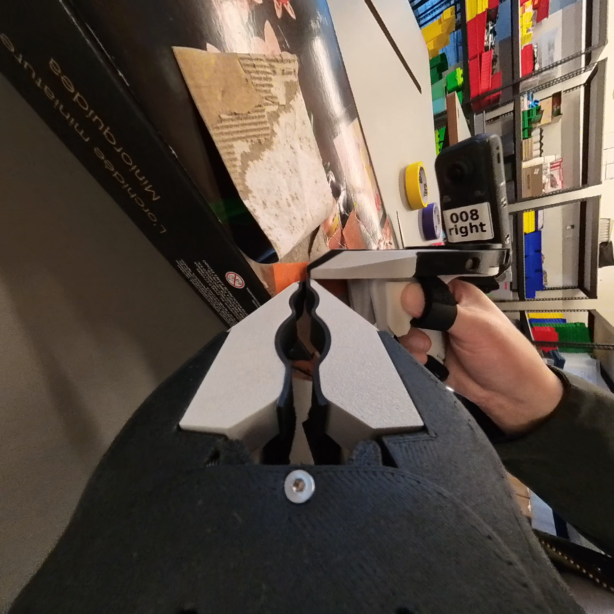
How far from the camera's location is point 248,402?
0.07 m

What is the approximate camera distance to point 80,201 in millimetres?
123

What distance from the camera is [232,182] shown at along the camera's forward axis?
114mm

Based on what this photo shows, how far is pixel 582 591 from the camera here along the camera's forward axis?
19.8cm

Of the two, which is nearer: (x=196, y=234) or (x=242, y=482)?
(x=242, y=482)

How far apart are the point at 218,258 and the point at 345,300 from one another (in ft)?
0.31

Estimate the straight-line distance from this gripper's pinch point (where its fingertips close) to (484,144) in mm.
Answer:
171

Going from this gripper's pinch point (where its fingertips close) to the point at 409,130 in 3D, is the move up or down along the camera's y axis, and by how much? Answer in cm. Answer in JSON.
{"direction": "up", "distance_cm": 39.2}

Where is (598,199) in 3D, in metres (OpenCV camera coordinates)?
(3.330, -1.231, 2.946)

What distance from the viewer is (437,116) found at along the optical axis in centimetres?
355.6

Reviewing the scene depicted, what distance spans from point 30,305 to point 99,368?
1.53 inches

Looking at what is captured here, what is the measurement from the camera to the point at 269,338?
9.3 centimetres

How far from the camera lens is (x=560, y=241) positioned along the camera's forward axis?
11.788 feet

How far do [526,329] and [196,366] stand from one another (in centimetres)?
391.7

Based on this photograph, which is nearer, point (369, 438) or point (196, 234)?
point (369, 438)

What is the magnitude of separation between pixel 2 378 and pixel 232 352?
3.83 inches

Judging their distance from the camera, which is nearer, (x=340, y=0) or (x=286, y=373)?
(x=286, y=373)

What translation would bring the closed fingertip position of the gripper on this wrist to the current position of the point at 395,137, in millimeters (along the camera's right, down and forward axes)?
(176, -320, 357)

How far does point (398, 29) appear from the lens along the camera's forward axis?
1.792 feet

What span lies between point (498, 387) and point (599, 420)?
2.35 inches

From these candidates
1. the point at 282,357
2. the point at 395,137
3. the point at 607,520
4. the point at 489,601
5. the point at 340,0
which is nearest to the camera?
the point at 489,601

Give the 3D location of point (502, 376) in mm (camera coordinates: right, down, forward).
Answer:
(137, 49, 181)

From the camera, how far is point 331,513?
4.7cm

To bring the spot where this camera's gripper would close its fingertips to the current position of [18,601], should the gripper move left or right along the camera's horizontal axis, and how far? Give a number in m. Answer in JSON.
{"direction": "left", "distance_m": 0.045}

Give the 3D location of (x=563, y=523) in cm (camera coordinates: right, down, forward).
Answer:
(103.5, 87.4, 103.9)

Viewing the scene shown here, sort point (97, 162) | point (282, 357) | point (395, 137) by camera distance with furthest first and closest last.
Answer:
point (395, 137) > point (97, 162) > point (282, 357)

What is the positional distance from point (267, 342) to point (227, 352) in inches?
0.54
